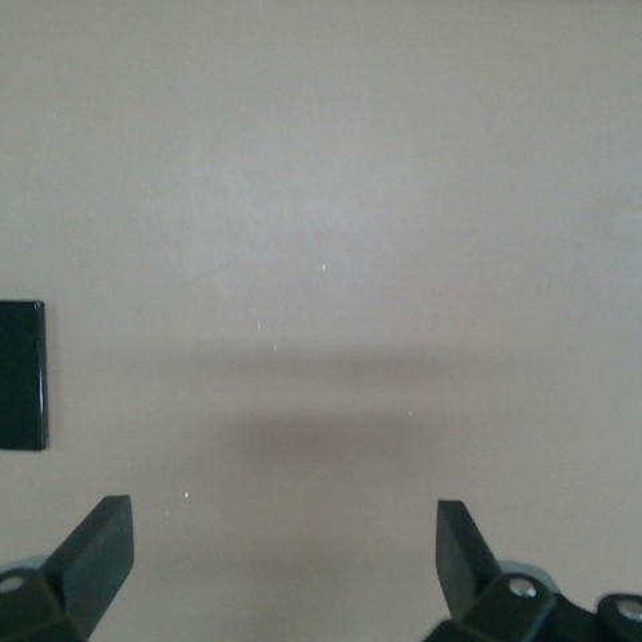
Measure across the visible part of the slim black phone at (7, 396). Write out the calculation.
True span ~ 15.4 cm
Edge pixels: (6, 302), (9, 449)
Span in the image = sqrt((9 - 6)**2 + (449 - 302)**2) = 147 px
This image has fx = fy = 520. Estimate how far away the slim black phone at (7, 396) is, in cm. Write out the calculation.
Distance from the camera = focal length * true span / span in the image = 520 * 15.4 / 147 = 54.5 cm
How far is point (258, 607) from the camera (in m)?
0.571
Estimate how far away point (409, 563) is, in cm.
57.4
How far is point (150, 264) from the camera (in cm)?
53.0
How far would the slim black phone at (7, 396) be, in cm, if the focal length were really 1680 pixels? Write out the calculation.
Distance from the camera = focal length * true span / span in the image = 1680 * 15.4 / 147 = 176.0 cm
